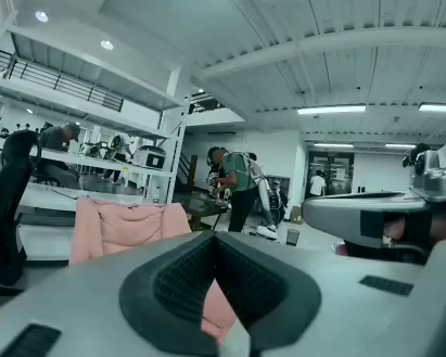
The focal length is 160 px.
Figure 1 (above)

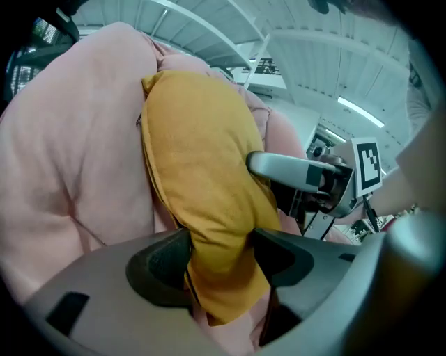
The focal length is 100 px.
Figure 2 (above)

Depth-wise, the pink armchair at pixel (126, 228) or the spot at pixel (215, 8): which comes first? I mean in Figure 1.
The pink armchair at pixel (126, 228)

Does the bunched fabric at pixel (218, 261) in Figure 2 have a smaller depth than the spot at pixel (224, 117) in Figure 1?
Yes

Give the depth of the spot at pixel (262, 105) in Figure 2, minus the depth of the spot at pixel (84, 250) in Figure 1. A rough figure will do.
-1 ft

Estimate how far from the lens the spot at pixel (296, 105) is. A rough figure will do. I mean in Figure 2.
10 ft

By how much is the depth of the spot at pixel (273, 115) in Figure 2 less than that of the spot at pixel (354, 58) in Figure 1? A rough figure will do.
4 ft

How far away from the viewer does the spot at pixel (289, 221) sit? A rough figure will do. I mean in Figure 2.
1 ft

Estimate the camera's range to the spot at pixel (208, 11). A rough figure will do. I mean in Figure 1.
4 ft

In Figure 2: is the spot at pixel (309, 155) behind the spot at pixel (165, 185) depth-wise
Yes

